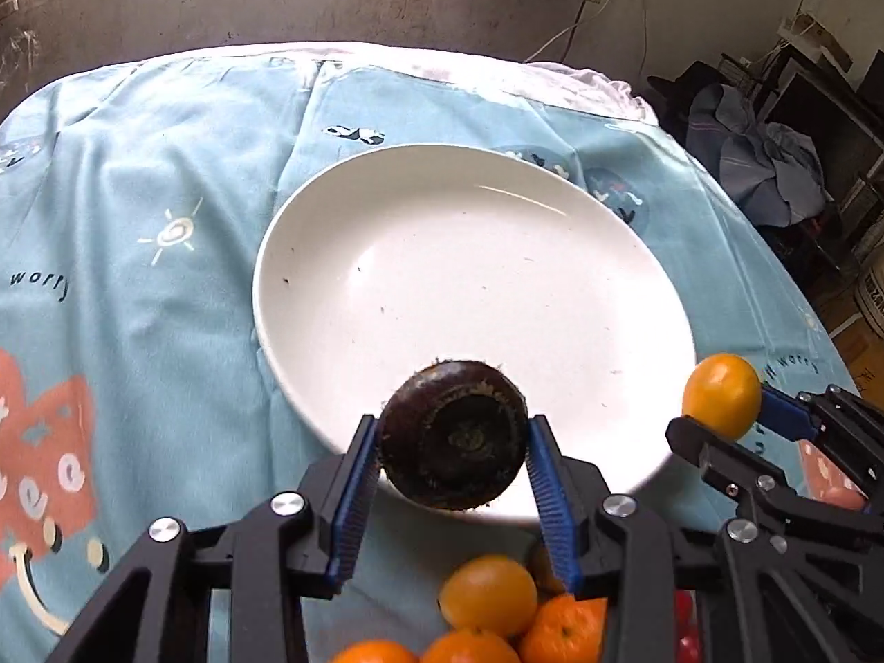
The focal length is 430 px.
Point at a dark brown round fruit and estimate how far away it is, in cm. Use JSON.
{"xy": [452, 434], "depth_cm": 10.8}
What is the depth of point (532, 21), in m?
0.87
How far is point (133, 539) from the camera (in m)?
0.11
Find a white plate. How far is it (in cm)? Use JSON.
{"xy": [452, 265], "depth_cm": 25.9}
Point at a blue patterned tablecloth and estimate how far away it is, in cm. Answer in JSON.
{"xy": [106, 265], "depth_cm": 18.3}
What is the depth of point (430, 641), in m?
0.14
